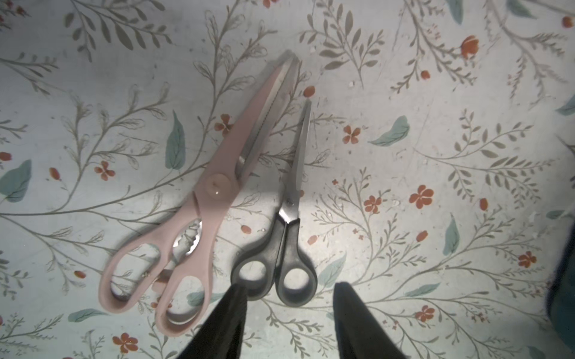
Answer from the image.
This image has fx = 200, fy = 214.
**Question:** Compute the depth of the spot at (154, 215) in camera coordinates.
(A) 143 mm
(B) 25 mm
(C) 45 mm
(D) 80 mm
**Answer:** A

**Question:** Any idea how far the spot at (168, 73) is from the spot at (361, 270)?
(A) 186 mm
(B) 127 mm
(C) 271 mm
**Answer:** A

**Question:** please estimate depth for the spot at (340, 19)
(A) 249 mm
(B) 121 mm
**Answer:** B

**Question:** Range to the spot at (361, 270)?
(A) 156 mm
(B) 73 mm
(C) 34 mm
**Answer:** A

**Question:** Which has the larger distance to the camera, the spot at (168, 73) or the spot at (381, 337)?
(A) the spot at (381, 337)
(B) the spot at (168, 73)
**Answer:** B

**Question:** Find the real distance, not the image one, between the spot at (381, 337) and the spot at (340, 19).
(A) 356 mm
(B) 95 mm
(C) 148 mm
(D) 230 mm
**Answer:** C

